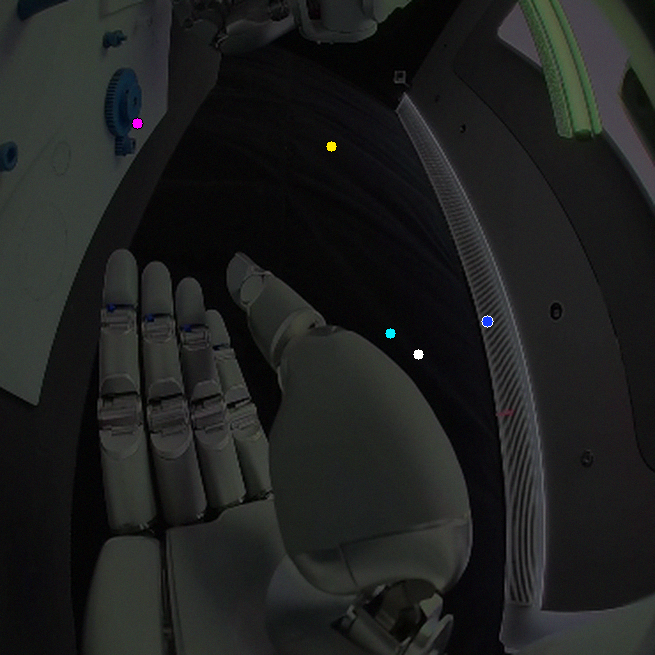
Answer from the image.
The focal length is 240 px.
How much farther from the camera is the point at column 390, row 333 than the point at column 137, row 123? about 0.79 m
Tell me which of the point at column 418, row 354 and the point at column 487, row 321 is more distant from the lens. the point at column 487, row 321
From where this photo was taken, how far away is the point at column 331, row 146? about 1.25 m
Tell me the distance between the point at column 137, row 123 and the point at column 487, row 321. about 2.10 m
